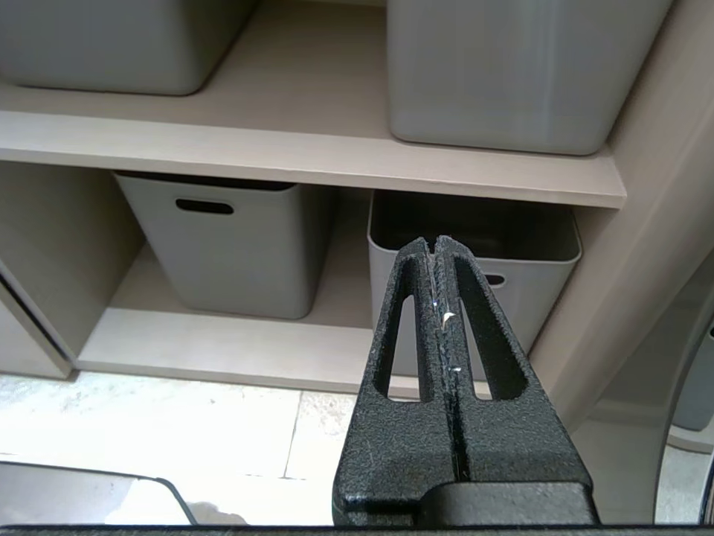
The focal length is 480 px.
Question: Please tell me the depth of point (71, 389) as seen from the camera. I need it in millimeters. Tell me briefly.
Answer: 819 millimetres or so.

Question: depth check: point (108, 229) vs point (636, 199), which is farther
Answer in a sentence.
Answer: Point (108, 229) is the more distant one.

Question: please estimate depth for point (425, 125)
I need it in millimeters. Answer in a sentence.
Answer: That's 485 millimetres.

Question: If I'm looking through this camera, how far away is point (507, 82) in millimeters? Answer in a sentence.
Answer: Point (507, 82) sits about 437 millimetres away.

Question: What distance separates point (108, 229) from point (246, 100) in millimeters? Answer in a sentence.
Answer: They're about 434 millimetres apart.

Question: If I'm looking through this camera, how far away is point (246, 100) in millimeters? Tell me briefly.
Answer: 571 millimetres from the camera.

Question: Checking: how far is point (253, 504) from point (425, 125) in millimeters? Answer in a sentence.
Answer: That's roughly 565 millimetres.

